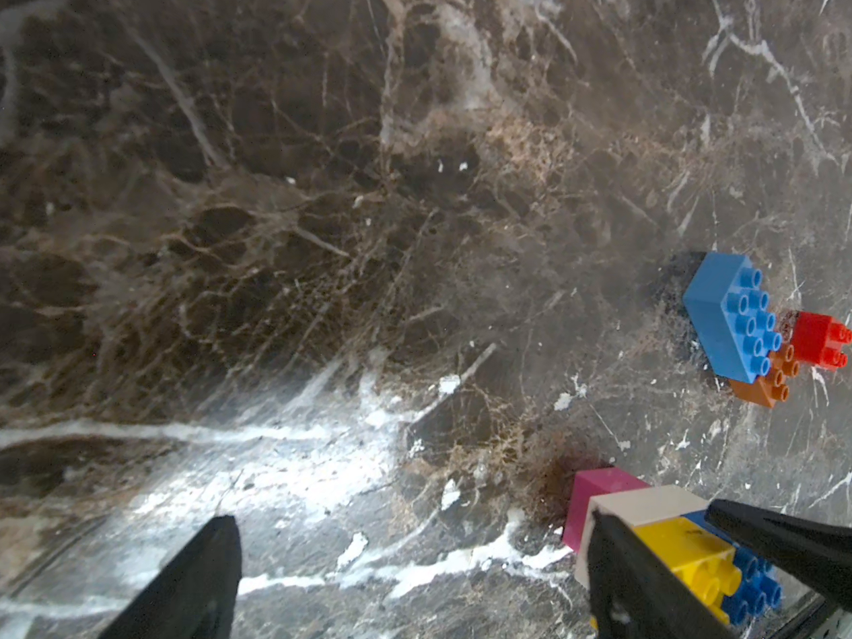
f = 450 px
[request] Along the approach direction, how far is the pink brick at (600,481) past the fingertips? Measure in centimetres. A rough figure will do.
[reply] Approx. 8 cm.
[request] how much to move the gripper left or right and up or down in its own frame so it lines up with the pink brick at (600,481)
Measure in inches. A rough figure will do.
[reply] Shift 3 in to the right and 3 in down.
